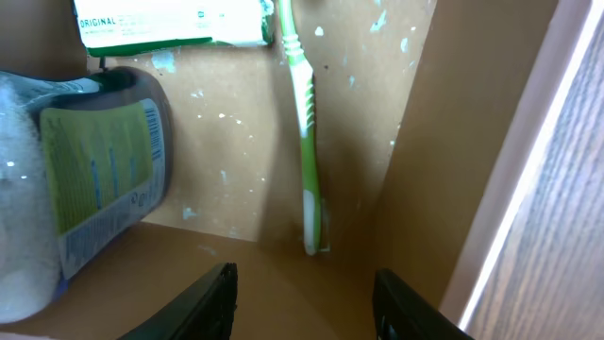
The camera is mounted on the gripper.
1. Please find the distance between the green toothbrush and the gripper's fingertips. Use mm. Just the number.
100
